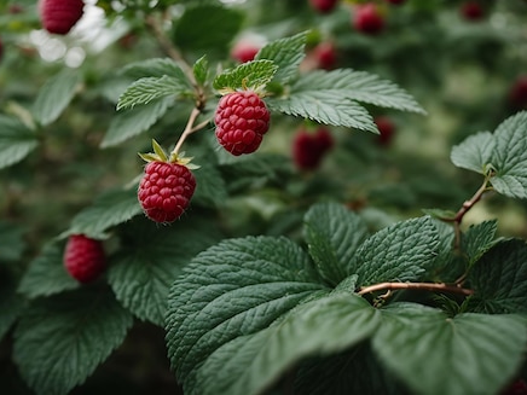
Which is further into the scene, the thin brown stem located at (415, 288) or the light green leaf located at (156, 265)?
the light green leaf

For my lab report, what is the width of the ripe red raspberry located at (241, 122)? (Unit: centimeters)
2.1 cm

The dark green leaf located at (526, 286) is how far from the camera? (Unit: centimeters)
18.4 cm

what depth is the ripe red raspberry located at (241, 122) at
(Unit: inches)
7.0 in

